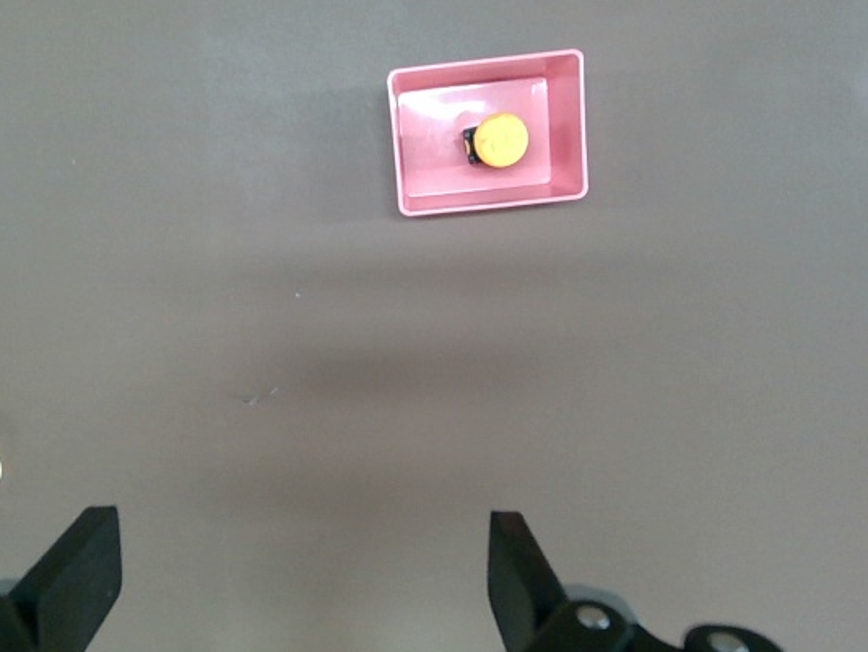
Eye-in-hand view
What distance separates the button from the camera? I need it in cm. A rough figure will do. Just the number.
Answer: 46
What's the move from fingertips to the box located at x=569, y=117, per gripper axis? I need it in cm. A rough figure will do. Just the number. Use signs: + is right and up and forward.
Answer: (+18, +16, +35)
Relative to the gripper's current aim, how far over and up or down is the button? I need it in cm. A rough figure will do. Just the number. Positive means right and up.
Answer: (+12, +14)
